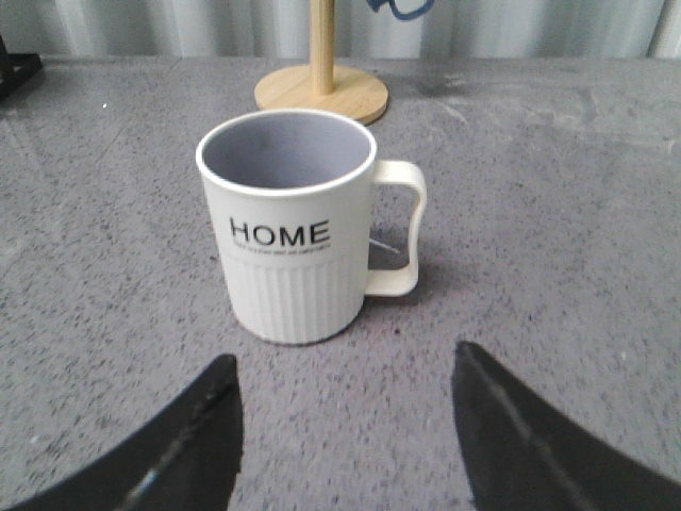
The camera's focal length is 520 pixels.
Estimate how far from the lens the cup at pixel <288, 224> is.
About 22.3 cm.
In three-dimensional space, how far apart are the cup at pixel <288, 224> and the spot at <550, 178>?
About 26.1 cm.
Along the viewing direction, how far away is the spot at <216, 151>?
About 25.5 cm.
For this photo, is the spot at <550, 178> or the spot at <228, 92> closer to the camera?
The spot at <550, 178>.
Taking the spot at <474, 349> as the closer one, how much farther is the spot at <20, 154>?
About 32.6 cm.
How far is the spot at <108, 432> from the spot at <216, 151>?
About 13.8 cm.
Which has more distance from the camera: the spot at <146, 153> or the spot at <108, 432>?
The spot at <146, 153>.
